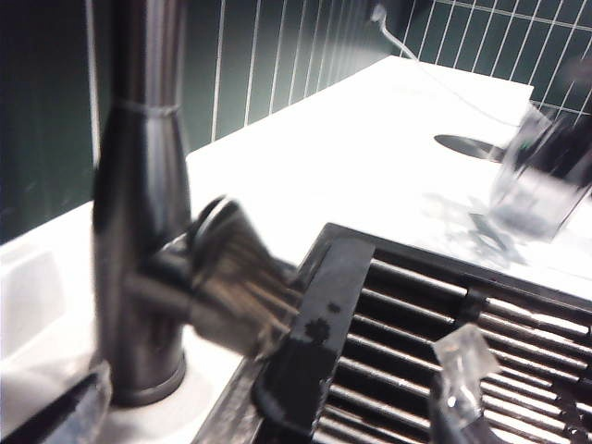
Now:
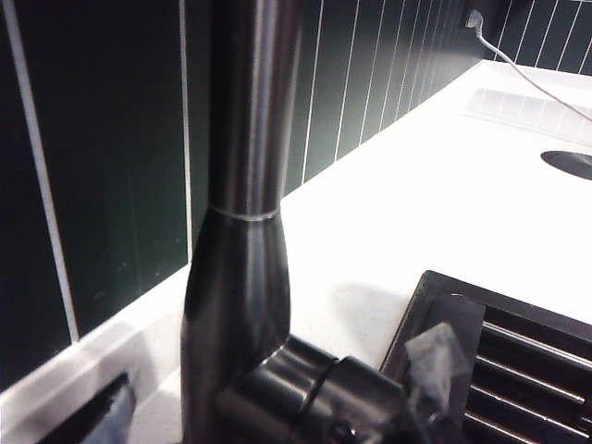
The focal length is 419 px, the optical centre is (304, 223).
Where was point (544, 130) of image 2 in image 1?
[440, 118]
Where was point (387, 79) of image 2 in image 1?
[293, 56]
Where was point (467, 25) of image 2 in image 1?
[371, 18]
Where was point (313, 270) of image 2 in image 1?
hidden
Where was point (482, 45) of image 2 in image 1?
[387, 40]
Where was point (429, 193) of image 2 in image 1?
[336, 165]
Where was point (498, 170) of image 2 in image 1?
[397, 148]
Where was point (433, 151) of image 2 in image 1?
[342, 131]
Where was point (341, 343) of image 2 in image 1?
hidden
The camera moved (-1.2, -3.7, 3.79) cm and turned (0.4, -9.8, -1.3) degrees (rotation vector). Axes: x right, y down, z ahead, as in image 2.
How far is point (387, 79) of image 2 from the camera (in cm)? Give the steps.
Match in image 1: (293, 56)
Lens distortion: small
Corrected for the turn = (293, 56) rotated by (-0.4, 9.8, 1.3) degrees = (369, 58)
Disparity in y = 58 - 79 = -21 px
Pixels from centre = 58 - 223 = -165 px
Depth = (focal length · move down - pixels from centre · move ahead) / disparity = (419 · (-3.7) - (-165) · 3.79) / (-21) = (-1550.3 - (-625.35)) / (-21) = -924.95 / (-21) = 44.0 cm
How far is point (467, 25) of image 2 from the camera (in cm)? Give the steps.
Match in image 1: (371, 18)
Lens distortion: small
Corrected for the turn = (371, 18) rotated by (-0.4, 9.8, 1.3) degrees = (452, 15)
Disparity in x = 452 - 467 = -15 px
Pixels from centre = 452 - 304 = 148 px
Depth = (focal length · move right - pixels from centre · move ahead) / disparity = (419 · (-1.2) - 148 · 3.79) / (-15) = (-502.8 - 560.92) / (-15) = -1063.72 / (-15) = 70.9 cm
